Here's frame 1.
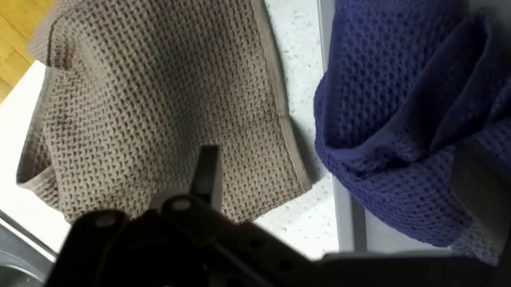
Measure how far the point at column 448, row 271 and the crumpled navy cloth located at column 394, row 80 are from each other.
About 15.5 cm
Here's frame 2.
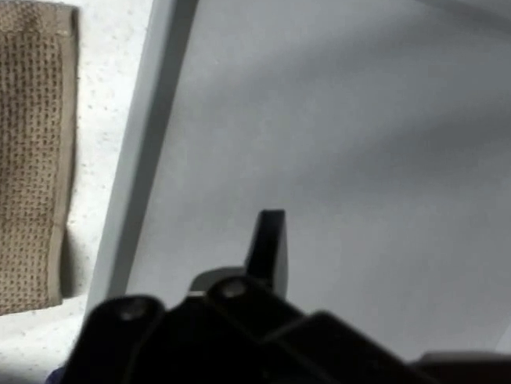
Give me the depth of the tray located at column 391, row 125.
About 34.1 cm
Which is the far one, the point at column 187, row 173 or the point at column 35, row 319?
The point at column 35, row 319
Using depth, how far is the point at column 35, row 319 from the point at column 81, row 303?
About 3.7 cm
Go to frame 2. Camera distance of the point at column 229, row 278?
About 11.9 cm
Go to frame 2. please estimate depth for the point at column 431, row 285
About 38.7 cm
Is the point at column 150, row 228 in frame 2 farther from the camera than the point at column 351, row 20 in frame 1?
Yes
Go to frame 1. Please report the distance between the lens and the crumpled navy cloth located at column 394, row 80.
About 22.9 cm
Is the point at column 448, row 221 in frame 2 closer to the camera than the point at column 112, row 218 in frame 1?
No
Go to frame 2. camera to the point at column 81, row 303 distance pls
About 42.1 cm
